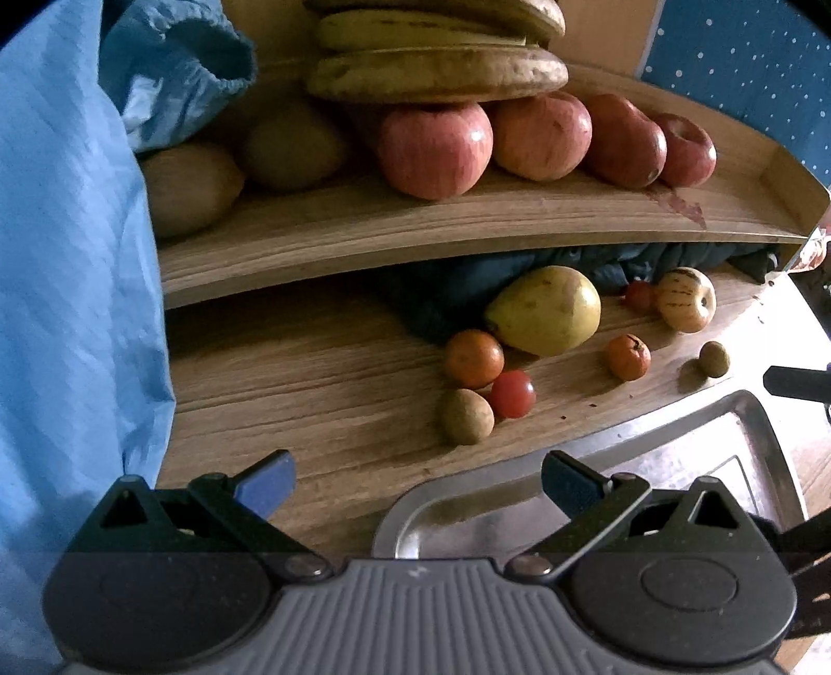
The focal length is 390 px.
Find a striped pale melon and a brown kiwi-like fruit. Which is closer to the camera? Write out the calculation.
Striped pale melon: pixel (684, 299), depth ≈ 22.0 cm
Brown kiwi-like fruit: pixel (466, 417), depth ≈ 18.4 cm
Compare the depths: 18.4 < 22.0
Closer to the camera: brown kiwi-like fruit
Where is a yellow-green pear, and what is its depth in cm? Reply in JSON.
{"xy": [546, 309], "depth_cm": 19.2}
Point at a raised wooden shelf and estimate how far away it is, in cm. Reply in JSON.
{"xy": [416, 229], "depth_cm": 18.3}
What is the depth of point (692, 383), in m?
0.227
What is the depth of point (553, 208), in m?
0.203
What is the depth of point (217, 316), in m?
0.225
